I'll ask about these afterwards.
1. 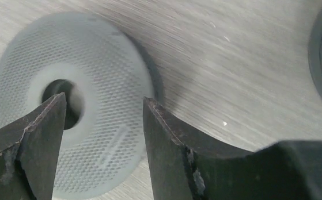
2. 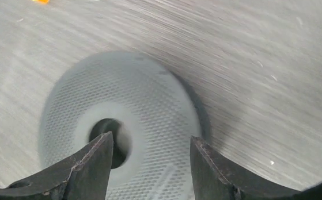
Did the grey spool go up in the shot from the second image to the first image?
yes

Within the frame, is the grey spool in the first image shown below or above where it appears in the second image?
above

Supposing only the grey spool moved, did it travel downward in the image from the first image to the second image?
yes

